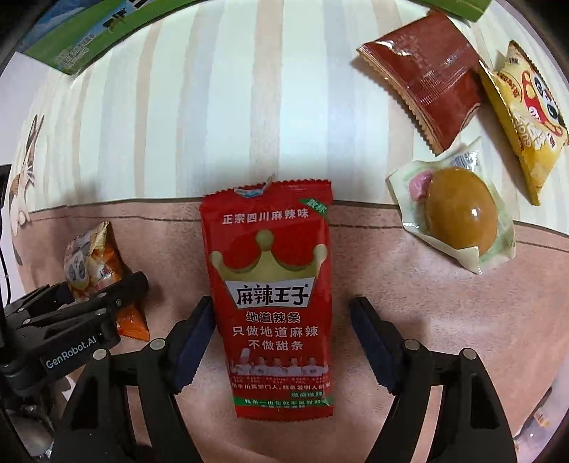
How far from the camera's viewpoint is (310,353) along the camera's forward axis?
0.314ft

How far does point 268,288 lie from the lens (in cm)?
9.4

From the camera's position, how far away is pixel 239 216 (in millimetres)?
89

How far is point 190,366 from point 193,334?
0.043 feet

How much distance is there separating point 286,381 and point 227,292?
0.183 ft

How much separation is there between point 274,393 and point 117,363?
80mm

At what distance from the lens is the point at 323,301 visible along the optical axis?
94 mm

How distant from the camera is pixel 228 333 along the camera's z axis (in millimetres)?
99

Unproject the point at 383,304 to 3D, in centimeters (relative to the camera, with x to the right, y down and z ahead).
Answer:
(5.5, 3.5, 11.2)

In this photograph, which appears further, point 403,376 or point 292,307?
point 292,307

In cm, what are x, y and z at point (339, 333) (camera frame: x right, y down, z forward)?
(3.2, 5.4, 12.0)

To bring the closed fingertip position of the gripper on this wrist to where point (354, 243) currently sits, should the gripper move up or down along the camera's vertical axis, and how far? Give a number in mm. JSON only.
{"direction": "up", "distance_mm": 35}

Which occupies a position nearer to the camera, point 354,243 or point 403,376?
point 403,376

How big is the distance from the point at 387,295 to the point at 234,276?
8.3 centimetres

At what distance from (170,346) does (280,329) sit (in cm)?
5.0

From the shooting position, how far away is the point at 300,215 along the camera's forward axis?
0.089 meters

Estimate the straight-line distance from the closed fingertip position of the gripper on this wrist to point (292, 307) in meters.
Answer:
0.036

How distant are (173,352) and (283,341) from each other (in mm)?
52

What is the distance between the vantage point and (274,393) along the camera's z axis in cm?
9.8

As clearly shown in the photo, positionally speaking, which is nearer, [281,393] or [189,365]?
[189,365]

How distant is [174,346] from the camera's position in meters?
0.066

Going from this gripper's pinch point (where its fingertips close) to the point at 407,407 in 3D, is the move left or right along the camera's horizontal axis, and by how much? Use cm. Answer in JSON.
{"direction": "right", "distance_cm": 3.4}

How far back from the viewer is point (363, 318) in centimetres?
9.2

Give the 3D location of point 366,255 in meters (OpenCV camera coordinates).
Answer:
(0.042, 0.007, 0.110)

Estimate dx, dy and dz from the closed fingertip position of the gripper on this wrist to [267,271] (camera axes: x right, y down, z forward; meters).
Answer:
(-0.009, -0.024, -0.036)
